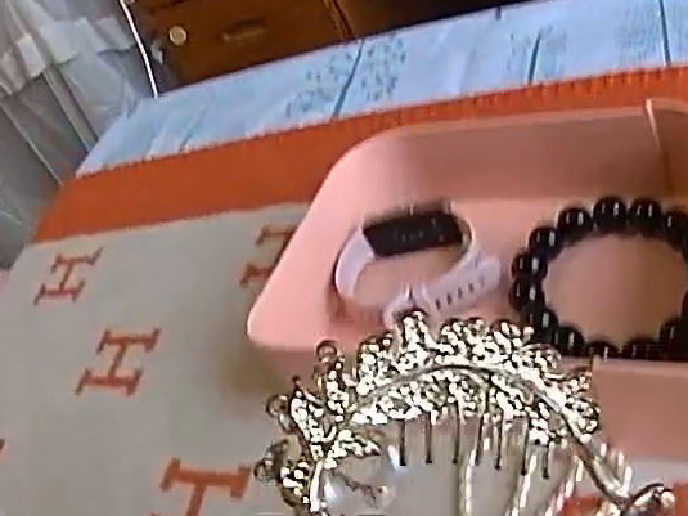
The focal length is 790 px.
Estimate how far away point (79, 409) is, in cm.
40.2
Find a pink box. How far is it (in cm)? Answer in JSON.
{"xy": [503, 175], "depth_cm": 34.5}
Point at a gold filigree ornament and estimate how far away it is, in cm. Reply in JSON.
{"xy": [481, 384], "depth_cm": 16.8}
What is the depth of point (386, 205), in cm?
36.7
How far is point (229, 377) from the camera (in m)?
0.365
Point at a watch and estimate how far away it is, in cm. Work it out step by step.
Location: (425, 228)
Edge pixels: (344, 300), (474, 235)
Apparent size = sqrt((474 - 344)**2 + (300 - 235)**2) = 145 px
Actual size ~ 6.6 cm
Distance from the camera = focal length * actual size / apparent size = 790 * 6.6 / 145 = 36.0 cm
